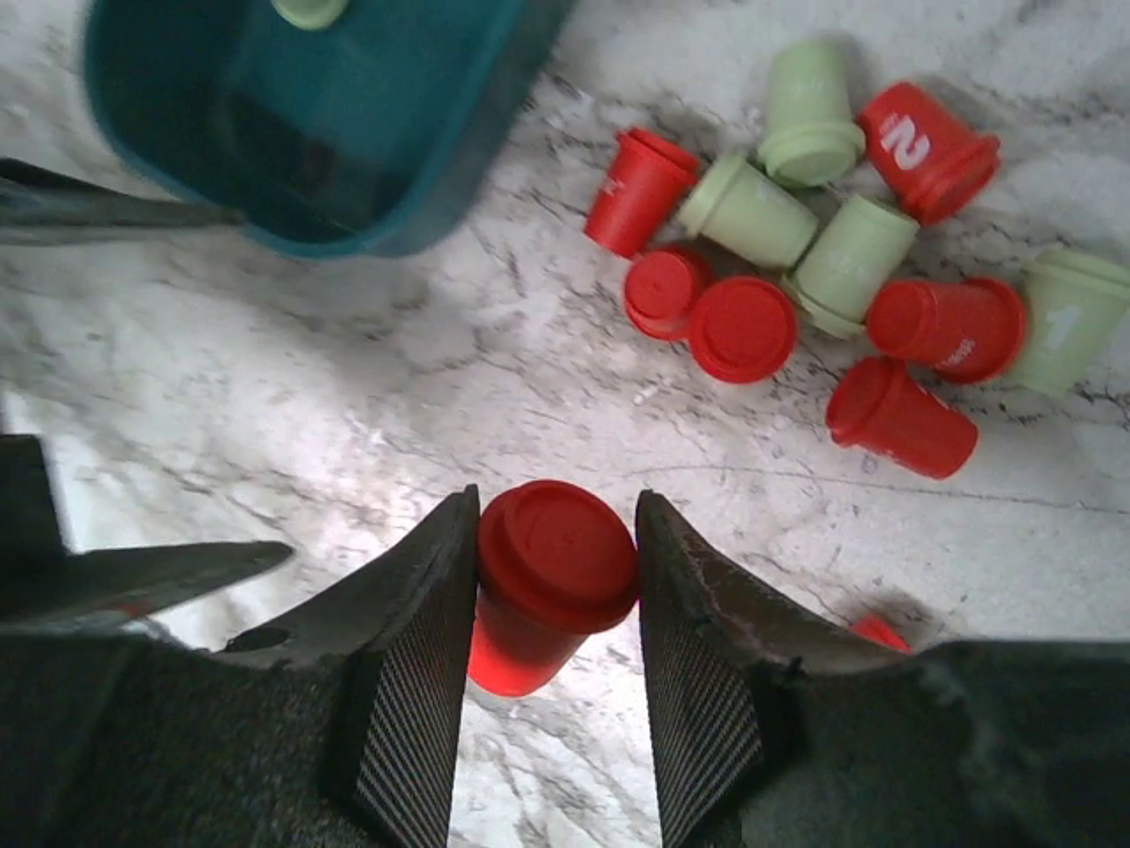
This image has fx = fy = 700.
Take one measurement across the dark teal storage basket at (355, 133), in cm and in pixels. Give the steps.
Actual size: about 15.5 cm
Edges: (101, 128), (509, 128)
Apparent size = 509 - 101 = 408 px
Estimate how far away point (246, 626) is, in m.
0.34
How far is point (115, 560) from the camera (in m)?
0.19
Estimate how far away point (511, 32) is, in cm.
22.6
